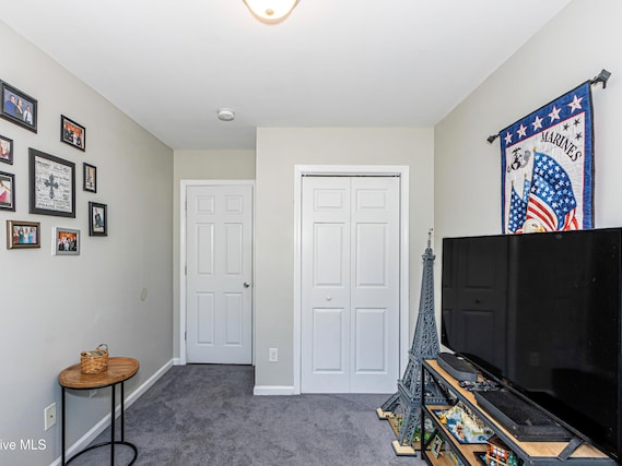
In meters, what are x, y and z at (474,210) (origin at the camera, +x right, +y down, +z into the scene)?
(1.11, -0.16, 2.35)

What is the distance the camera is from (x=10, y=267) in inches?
63.7

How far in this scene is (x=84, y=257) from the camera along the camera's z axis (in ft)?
7.21

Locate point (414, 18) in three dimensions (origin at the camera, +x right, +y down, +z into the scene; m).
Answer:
(0.48, -1.00, 1.59)

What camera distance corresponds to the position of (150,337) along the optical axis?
318 cm

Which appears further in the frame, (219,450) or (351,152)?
(351,152)

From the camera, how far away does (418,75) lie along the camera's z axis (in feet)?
7.08

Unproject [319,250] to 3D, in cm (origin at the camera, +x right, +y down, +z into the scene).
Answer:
(8, 16, 313)

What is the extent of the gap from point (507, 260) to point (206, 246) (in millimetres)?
3034

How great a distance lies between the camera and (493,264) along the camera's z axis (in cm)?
170

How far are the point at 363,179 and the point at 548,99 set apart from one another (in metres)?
1.63

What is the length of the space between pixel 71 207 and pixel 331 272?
2.07m

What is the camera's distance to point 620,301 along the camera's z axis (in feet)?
3.52

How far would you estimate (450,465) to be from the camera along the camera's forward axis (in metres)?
2.07

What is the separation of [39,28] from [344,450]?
3.00 m

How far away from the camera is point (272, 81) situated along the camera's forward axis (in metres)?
2.19

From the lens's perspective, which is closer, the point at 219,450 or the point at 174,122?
the point at 219,450

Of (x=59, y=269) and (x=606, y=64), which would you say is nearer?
(x=606, y=64)

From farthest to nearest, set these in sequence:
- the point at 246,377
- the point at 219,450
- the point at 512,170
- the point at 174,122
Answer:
1. the point at 246,377
2. the point at 174,122
3. the point at 219,450
4. the point at 512,170

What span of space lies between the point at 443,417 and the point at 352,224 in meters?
1.68

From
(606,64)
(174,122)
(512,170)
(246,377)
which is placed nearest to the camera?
(606,64)

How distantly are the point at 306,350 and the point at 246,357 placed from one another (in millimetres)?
1011

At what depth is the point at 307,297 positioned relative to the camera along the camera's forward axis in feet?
10.3
